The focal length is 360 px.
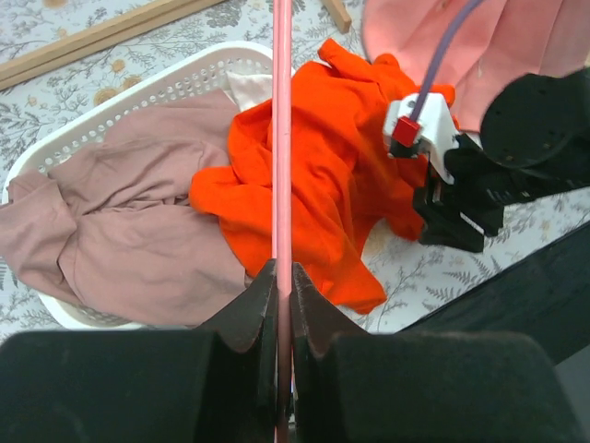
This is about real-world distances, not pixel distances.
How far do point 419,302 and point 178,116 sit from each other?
36.7cm

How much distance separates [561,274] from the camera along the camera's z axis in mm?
456

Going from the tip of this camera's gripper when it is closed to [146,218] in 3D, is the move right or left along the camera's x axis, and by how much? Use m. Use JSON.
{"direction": "left", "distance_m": 0.148}

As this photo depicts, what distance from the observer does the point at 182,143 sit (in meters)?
0.39

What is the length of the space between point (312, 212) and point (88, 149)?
10.44 inches

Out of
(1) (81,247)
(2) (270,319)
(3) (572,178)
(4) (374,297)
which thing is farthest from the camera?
(4) (374,297)

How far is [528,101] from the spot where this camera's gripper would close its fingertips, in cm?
19.3

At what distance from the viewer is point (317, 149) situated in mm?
375

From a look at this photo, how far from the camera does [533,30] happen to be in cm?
40.6

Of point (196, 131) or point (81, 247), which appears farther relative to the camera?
point (196, 131)

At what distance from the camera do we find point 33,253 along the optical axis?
1.142 feet

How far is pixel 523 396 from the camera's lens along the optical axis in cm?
3.0

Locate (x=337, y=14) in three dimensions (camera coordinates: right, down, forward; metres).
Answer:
(0.073, -0.306, 0.522)

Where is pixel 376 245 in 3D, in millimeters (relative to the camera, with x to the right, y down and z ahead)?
(114, 26, 463)

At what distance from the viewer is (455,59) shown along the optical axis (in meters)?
0.47

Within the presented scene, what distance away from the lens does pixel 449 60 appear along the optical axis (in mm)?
480

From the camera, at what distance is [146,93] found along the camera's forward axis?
422 millimetres

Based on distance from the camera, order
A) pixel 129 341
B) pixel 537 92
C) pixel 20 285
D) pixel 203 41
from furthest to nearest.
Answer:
pixel 203 41
pixel 20 285
pixel 537 92
pixel 129 341

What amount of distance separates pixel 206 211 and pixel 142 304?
0.11 metres

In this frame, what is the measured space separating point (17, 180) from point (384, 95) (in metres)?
0.40

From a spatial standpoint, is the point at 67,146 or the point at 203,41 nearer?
the point at 67,146

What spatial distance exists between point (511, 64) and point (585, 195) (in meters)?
0.20

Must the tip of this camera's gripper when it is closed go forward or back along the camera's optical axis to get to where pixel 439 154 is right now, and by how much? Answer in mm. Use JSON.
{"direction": "forward", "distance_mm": 153}

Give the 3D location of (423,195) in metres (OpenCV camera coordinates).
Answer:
(0.123, -0.027, 0.325)

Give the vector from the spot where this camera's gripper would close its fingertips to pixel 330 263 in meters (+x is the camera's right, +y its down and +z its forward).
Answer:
(0.045, 0.021, 0.220)

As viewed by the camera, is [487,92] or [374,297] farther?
[487,92]

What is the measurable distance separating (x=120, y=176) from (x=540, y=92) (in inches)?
15.08
